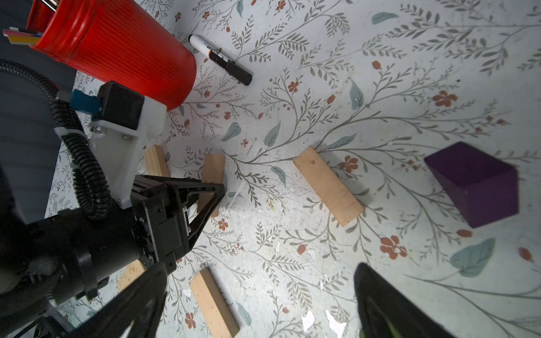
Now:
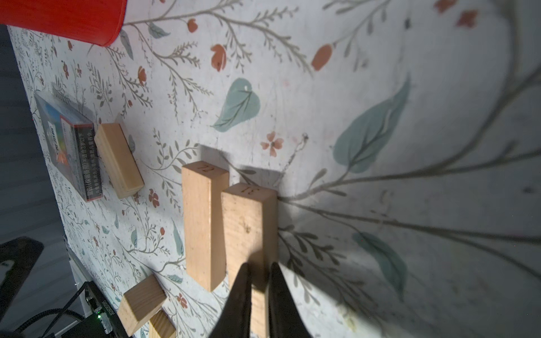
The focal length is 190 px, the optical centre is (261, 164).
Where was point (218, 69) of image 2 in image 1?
[226, 119]
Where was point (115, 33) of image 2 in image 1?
[176, 105]
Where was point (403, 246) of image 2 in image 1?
[284, 166]
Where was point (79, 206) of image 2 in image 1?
hidden
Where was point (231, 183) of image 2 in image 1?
[226, 162]
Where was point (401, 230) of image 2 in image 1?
[283, 161]
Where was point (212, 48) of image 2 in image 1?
[225, 113]
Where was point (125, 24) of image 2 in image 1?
[183, 102]
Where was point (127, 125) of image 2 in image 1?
[168, 147]
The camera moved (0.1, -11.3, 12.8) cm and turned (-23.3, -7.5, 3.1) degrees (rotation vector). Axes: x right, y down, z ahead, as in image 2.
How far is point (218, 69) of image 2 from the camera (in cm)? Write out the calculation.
Same point in image 1: (226, 119)
Lens distortion: small, but non-square pixels can throw off triangulation
Depth by eye: about 9.7 cm
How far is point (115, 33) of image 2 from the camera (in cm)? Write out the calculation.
Same point in image 1: (176, 105)
Lens distortion: small, but non-square pixels can throw off triangulation
Depth by eye: about 14.1 cm
